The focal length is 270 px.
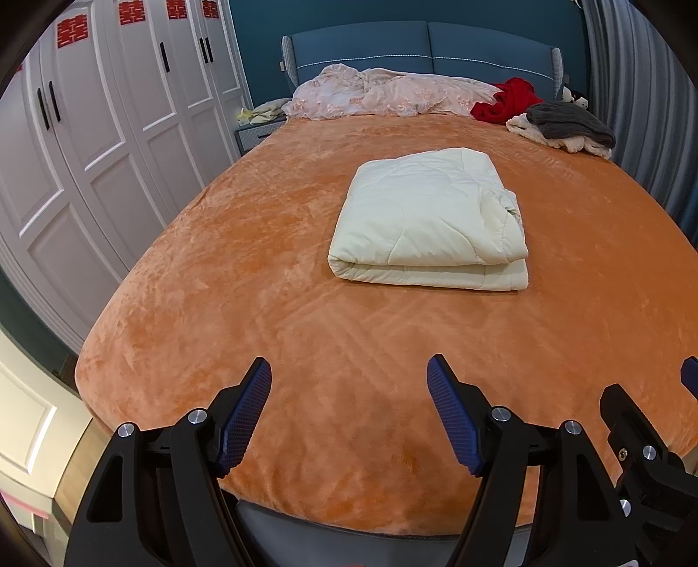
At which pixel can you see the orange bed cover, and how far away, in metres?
(262, 271), 0.412 metres

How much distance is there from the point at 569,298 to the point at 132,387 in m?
0.643

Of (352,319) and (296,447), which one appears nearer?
(296,447)

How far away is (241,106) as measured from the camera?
5.327 ft

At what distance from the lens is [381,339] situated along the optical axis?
30.6 cm

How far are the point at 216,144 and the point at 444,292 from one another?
1.816m

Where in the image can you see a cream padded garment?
(430,220)

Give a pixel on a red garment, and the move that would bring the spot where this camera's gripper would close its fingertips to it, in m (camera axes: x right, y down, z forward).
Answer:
[506,100], offset (0.794, -1.013, 0.816)

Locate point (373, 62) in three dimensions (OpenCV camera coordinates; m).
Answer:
(0.141, -1.446, 1.238)

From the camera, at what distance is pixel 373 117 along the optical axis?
43.54 inches

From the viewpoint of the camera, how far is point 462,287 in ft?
1.080

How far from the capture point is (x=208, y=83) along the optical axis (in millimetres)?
1193

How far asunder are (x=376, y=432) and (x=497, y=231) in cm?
25.2

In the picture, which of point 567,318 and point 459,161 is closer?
point 567,318

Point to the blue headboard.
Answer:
(428, 48)

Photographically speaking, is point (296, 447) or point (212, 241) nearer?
point (296, 447)

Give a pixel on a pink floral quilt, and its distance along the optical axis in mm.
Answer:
(393,94), 1106 mm

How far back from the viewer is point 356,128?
984mm

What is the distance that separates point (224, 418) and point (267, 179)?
2.405ft

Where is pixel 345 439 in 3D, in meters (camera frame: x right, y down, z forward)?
(-0.006, 0.139, 0.230)

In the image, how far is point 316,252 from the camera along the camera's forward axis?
1.403 ft

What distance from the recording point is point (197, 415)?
0.072m
